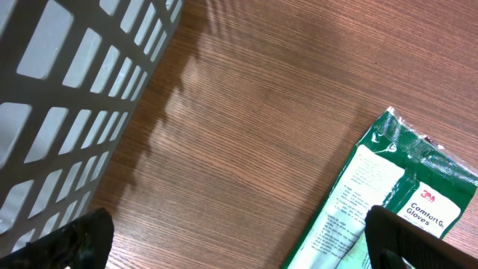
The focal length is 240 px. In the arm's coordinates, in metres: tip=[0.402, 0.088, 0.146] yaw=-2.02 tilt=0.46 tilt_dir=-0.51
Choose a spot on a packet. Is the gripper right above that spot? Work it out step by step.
Packet: at (400, 175)
Where the gripper would land: (235, 168)
Offset right in the picture ≈ 0.168 m
Offset up in the picture ≈ -0.006 m
Picture right, in the arm's axes = (cos(yaw), sin(yaw)) = (cos(-2.02), sin(-2.02)) = (-0.434, -0.901)
Picture up, in the arm's axes = (-sin(yaw), cos(yaw)) = (0.901, -0.434)
Move = offset right × picture right + offset up × picture up = 0.168 × (-0.434, -0.901) + (-0.006) × (0.901, -0.434) = (-0.078, -0.149) m
Target = tip + move = (0.402, 0.088) + (-0.078, -0.149) = (0.324, -0.061) m
Distance to move = √((-0.078)² + (-0.149)²) = 0.168 m
Lined up (within 0.02 m)? 0.168 ≥ 0.02, so no
